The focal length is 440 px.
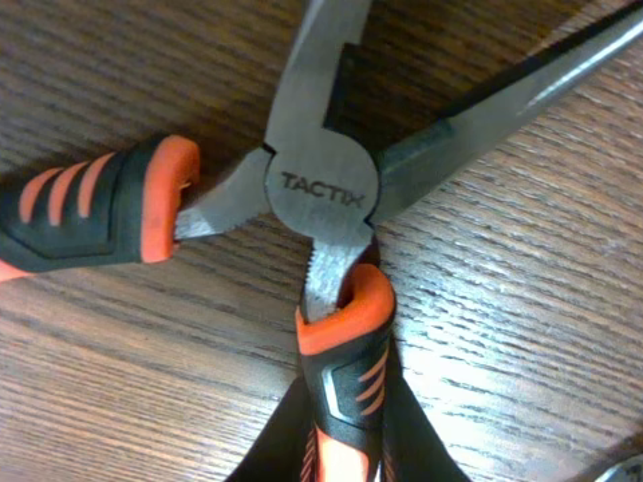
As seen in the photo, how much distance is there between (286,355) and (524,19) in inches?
2.97

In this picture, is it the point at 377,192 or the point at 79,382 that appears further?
the point at 79,382

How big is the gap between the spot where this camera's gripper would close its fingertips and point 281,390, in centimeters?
1.3

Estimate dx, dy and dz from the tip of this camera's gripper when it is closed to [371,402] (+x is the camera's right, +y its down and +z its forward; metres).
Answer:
(0.005, -0.006, -0.019)

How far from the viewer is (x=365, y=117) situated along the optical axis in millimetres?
71

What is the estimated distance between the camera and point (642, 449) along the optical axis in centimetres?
10.3

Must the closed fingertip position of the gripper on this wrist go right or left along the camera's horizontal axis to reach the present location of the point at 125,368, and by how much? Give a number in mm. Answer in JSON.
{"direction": "left", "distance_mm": 47}

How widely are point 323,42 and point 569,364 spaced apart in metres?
0.083

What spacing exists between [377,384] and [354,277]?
0.063ft

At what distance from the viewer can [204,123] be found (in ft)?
0.238

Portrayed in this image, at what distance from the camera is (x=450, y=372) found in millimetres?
94

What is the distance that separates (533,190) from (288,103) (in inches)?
1.80

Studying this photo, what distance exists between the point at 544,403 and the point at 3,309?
0.388 ft

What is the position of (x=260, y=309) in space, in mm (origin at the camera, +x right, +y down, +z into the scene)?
(-12, 14, 89)

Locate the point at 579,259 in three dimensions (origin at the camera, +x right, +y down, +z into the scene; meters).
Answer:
(0.050, 0.003, 0.082)

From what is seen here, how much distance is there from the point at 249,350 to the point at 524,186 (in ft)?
0.208

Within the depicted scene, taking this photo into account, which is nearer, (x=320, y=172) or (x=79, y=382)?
(x=320, y=172)

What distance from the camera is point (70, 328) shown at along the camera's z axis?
92 millimetres

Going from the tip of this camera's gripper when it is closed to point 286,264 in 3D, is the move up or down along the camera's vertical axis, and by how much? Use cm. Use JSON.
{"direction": "up", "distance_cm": 3.0}

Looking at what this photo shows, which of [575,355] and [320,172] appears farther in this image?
[575,355]

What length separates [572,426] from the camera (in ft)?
0.330

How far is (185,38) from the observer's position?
6.7cm

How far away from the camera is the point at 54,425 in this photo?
10.4 cm

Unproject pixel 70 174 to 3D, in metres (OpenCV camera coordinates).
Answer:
(-0.040, -0.011, 0.071)

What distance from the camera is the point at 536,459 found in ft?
0.346
